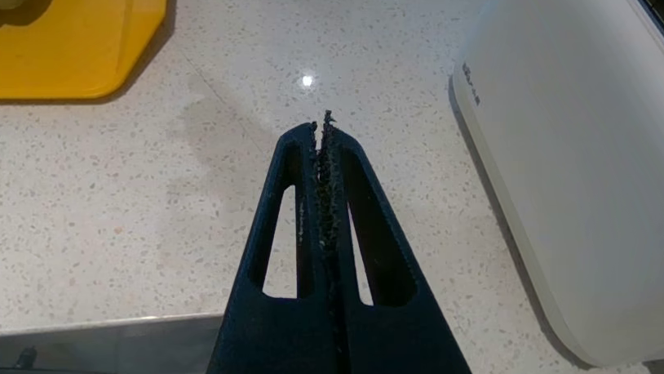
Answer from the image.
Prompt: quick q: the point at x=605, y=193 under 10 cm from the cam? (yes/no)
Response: no

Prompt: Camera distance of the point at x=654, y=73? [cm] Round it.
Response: 25

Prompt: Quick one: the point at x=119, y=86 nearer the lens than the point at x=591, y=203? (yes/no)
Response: no

